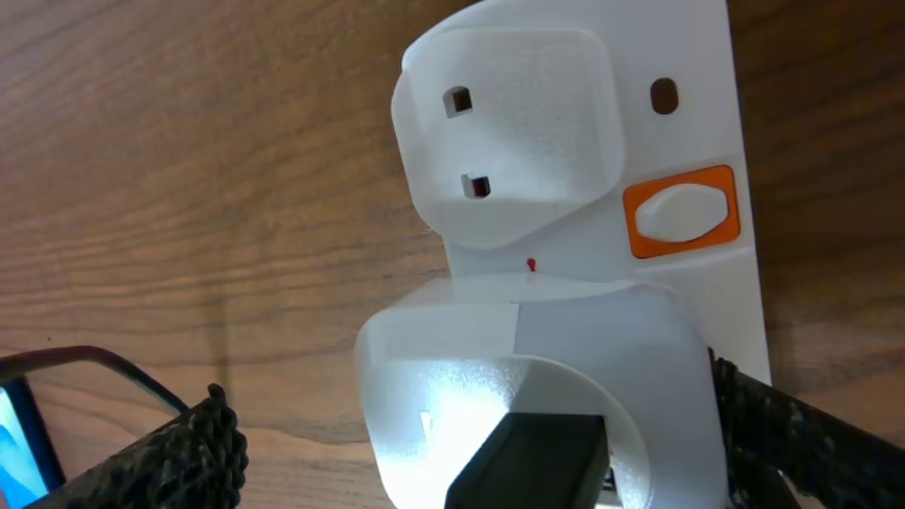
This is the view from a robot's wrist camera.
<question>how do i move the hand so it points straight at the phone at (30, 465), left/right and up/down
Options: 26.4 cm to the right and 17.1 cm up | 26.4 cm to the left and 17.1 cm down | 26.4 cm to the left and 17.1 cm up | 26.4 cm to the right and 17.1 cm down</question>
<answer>26.4 cm to the left and 17.1 cm down</answer>
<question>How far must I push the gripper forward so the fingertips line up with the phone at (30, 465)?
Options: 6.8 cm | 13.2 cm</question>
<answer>13.2 cm</answer>
